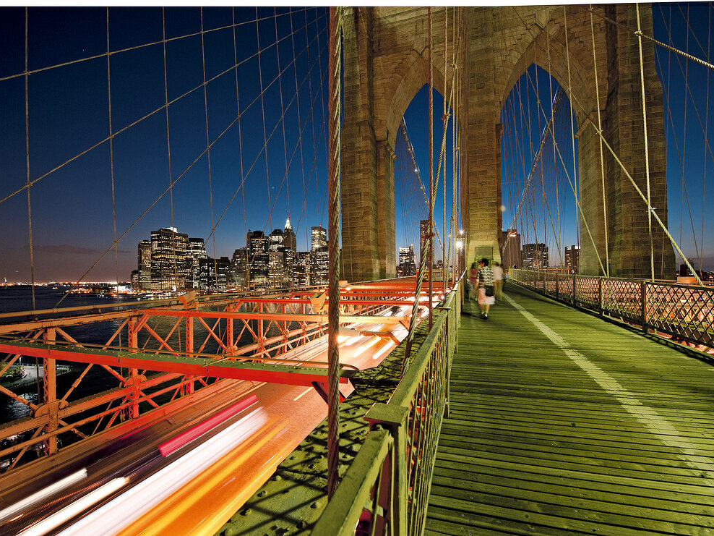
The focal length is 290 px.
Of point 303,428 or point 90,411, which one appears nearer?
point 303,428

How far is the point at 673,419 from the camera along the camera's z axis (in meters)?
2.40

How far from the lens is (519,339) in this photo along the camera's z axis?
4841 mm

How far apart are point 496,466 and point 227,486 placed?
13.0 feet

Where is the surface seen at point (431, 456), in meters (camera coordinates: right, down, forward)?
(0.53, 1.32, 2.00)

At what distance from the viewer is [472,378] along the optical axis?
338 cm

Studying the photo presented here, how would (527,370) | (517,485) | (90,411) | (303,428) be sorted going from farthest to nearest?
(90,411) > (303,428) > (527,370) > (517,485)

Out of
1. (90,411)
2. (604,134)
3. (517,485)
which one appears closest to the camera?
(517,485)

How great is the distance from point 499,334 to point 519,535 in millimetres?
4077

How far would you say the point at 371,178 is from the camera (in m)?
12.7

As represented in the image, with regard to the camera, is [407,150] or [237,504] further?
[407,150]

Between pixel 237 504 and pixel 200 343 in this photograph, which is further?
pixel 200 343

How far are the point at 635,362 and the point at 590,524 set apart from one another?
318 centimetres

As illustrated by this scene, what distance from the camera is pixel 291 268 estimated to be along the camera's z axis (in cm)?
3741

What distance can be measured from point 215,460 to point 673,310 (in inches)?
311

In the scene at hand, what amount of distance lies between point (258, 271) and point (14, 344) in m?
48.5

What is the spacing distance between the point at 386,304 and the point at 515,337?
2.45 meters

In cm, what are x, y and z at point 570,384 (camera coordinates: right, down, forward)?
(237, 129, 310)

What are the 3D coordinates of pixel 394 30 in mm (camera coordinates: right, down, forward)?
(1831, -11111, 13556)

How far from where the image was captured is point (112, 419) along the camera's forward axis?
213 inches

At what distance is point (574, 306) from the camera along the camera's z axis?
27.2 ft

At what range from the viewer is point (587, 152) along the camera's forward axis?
12111 millimetres

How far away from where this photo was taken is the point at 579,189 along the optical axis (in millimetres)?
13043
